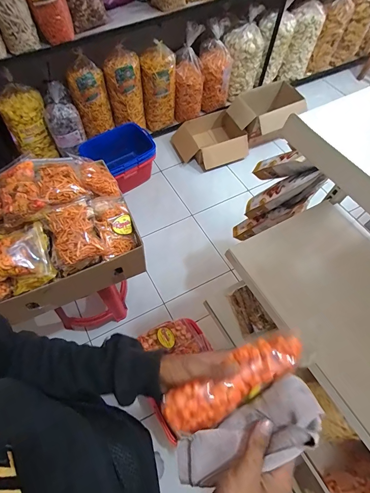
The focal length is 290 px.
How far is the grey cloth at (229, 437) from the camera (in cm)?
32.8
